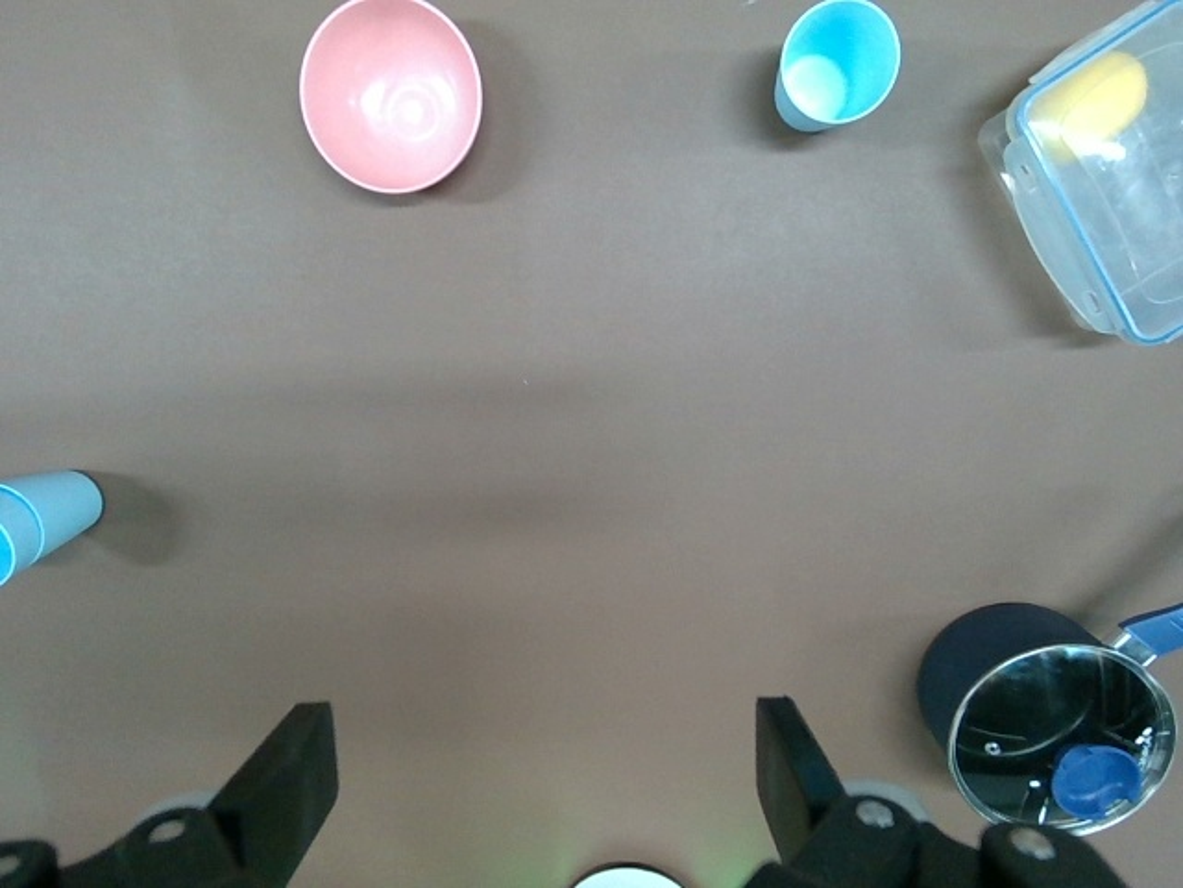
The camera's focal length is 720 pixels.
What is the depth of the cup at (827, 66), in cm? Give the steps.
True size ≈ 8.8 cm
Edge pixels: (779, 66), (899, 66)
Size in pixels = 899 − 779 = 120 px
Depth = focal length × true size / size in pixels = 720 × 8.8 / 120 = 52.8 cm
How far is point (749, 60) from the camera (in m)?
0.54
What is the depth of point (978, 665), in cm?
57.4
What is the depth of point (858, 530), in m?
0.61
